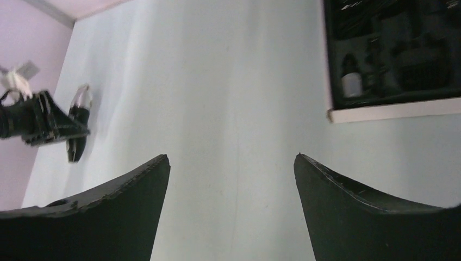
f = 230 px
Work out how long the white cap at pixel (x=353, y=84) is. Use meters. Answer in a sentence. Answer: In real life, the white cap at pixel (x=353, y=84) is about 0.030 meters long.
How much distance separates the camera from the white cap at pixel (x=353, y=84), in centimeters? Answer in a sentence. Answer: From the lens, the white cap at pixel (x=353, y=84) is about 29.1 centimeters away.
